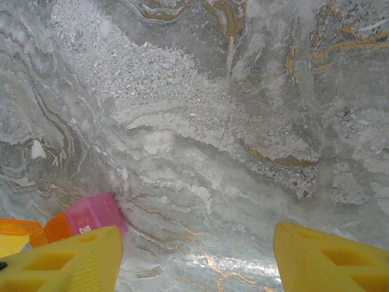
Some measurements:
(1) To get my fingers lined up with the small pill box at x=94, y=214, which way and how far do I move sideways in centimeters? A rough figure will do. Leave out the unit. Count right as positive.
Solution: -7
(2) i need the depth for the small pill box at x=94, y=214
(Unit: centimeters) A rough figure will do. Leave out the unit.
Solution: 15
